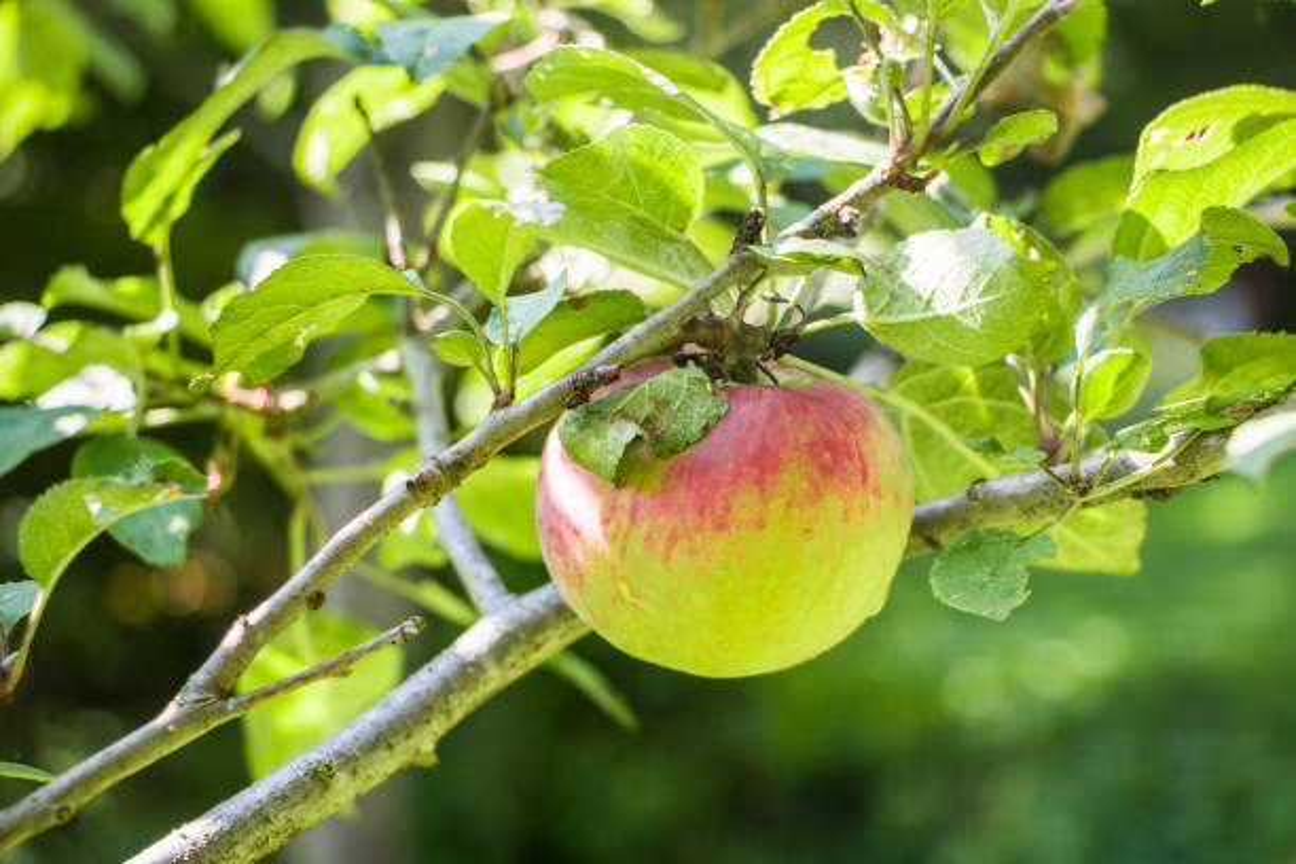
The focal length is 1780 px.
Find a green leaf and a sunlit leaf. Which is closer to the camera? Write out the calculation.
Green leaf: pixel (659, 96), depth ≈ 35.3 cm
Sunlit leaf: pixel (195, 132), depth ≈ 41.4 cm
Comparison: 35.3 < 41.4
Closer: green leaf
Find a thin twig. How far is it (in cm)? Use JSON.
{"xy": [447, 505], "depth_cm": 41.7}
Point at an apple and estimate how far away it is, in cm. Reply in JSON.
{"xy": [735, 532], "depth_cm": 32.5}
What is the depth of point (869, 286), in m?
0.318
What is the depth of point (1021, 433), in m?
0.383
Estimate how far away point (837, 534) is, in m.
0.331
